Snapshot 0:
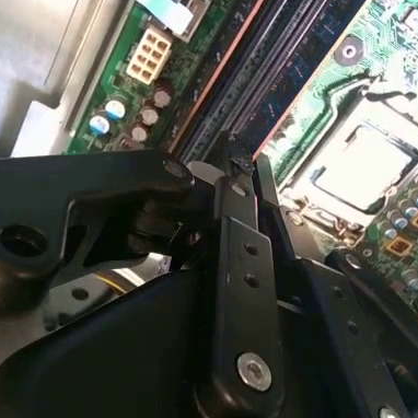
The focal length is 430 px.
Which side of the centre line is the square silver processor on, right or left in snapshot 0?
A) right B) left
A
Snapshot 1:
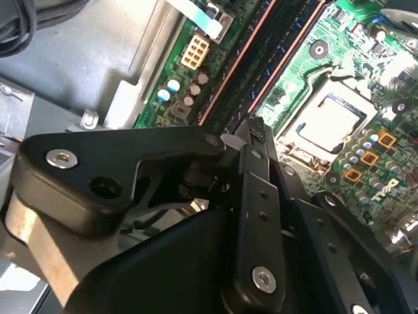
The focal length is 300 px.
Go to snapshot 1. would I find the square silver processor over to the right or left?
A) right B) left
A
